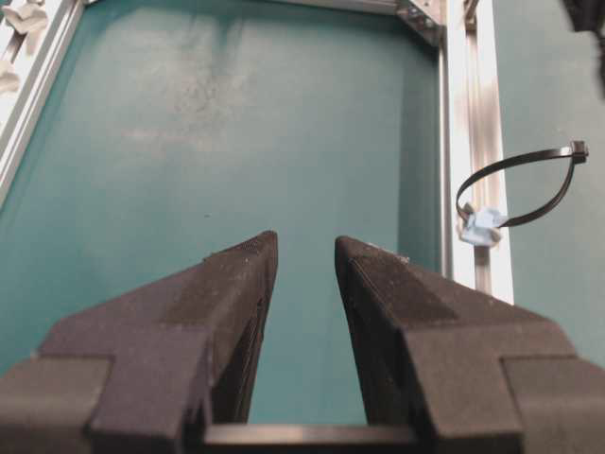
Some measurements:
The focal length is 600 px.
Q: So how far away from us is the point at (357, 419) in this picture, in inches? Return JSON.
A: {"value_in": 11}
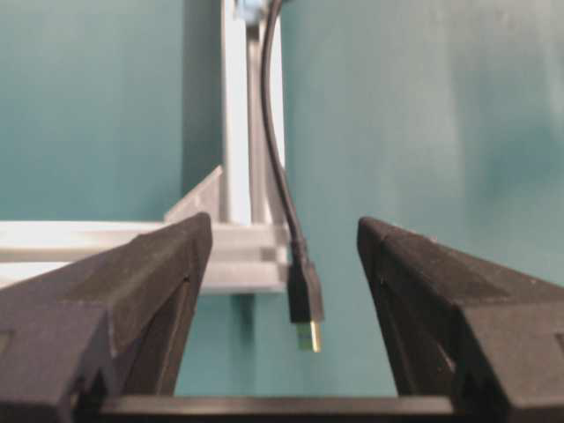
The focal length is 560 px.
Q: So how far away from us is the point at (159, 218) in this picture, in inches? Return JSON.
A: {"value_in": 12}
